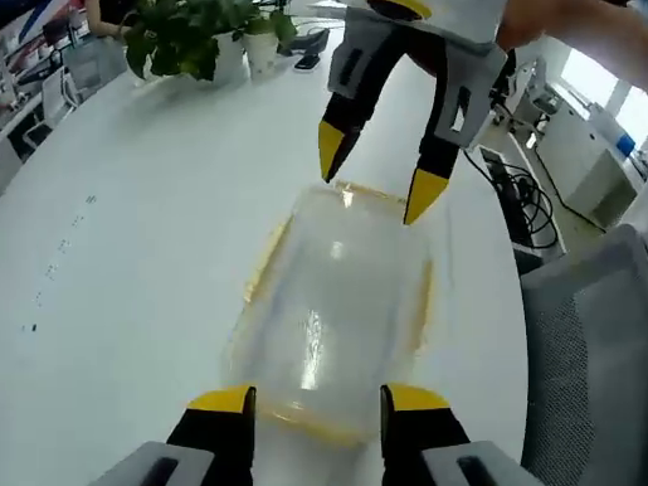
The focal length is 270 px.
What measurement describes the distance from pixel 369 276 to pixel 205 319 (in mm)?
159

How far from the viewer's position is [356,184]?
325 mm

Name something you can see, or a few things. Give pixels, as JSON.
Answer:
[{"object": "grey mesh office chair", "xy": [590, 373]}, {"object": "large white table", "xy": [100, 283]}]

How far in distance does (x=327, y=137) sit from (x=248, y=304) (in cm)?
15.5

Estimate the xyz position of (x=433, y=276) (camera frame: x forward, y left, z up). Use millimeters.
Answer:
(257, -112, -33)

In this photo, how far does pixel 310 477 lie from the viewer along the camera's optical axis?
148 millimetres

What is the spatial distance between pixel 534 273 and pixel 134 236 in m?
0.50

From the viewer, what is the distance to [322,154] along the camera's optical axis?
0.19 metres

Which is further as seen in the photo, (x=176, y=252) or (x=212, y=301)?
(x=176, y=252)

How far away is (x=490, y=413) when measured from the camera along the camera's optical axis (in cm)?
17.4

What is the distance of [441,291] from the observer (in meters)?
0.25

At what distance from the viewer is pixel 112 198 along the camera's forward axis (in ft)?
1.00

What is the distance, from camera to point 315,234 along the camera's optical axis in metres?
0.28

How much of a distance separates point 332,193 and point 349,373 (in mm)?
200

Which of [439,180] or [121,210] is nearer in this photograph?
[439,180]

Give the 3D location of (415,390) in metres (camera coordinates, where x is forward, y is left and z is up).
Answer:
(0.095, -0.038, -0.062)

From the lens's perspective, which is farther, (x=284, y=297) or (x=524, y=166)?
(x=524, y=166)

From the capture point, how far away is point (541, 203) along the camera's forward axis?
43.3 centimetres
